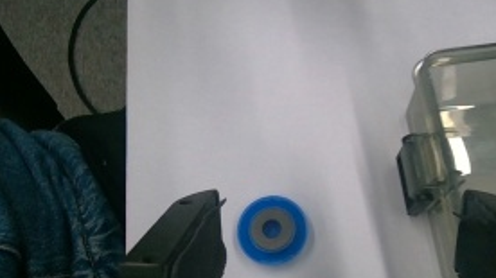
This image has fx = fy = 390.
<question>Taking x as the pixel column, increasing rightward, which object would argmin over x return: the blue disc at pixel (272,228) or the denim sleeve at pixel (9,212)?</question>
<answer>The denim sleeve</answer>
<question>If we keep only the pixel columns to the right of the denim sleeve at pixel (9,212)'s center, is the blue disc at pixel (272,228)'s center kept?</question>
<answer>Yes</answer>
